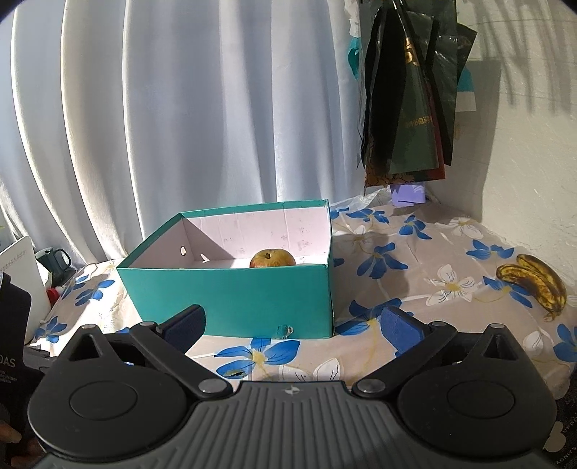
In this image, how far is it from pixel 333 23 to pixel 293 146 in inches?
13.09

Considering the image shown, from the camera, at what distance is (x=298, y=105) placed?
56.1 cm

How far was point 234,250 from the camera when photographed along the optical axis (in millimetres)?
519

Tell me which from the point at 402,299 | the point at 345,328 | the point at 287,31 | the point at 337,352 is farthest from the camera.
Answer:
the point at 287,31

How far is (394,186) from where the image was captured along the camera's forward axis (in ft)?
1.73

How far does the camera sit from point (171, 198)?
1.898ft

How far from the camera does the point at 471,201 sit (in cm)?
53.2

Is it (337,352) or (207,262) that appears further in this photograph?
(207,262)

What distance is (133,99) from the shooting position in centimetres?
43.6

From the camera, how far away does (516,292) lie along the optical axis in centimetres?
31.2

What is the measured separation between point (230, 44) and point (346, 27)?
0.28 metres

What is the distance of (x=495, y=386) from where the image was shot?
4.5cm

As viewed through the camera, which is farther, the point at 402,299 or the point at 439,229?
the point at 439,229

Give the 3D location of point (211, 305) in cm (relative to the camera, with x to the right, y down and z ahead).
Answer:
(-9.9, 7.7, 31.6)

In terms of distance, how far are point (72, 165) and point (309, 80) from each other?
2.009 feet

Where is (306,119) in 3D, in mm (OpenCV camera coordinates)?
(34, -286, 582)

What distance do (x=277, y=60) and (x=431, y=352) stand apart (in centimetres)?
62.8

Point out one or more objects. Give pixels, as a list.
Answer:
- dark green mug (54, 260)
- white wall (523, 144)
- apple (272, 259)
